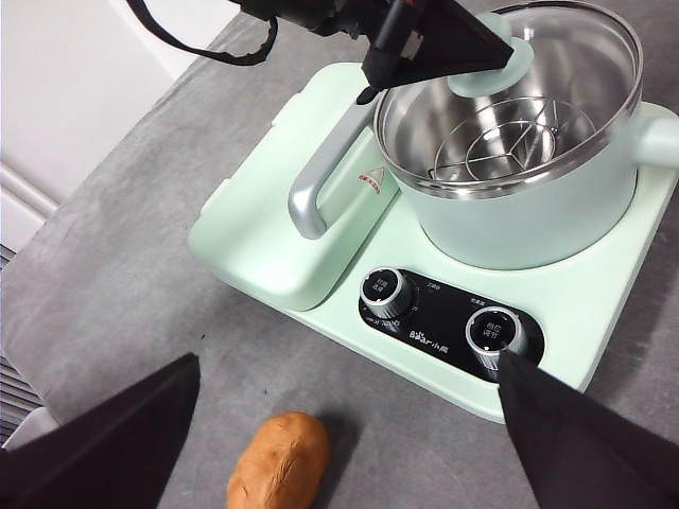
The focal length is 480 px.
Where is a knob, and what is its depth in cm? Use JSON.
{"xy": [385, 288], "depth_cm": 33.4}
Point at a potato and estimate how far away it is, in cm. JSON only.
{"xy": [279, 471], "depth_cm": 32.2}
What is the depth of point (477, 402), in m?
0.286
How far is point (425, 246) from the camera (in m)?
0.366
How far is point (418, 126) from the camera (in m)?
0.330
